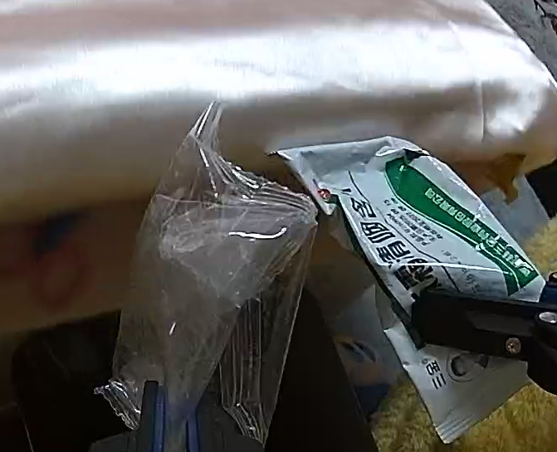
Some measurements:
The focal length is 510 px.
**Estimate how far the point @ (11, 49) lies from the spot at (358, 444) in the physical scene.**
~28.0cm

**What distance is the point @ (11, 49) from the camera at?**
~14.6cm

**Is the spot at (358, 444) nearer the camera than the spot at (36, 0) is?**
No

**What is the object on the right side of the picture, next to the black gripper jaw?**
A white and green printed packet.

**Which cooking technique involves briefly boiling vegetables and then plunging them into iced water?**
Blanching.

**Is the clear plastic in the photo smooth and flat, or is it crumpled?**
The clear plastic is crumpled.

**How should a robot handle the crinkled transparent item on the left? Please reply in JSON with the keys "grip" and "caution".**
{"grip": "Pinch a gathered fold of the film gently but securely.", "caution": "Avoid sharp pulls, as thin film may tear or slip."}

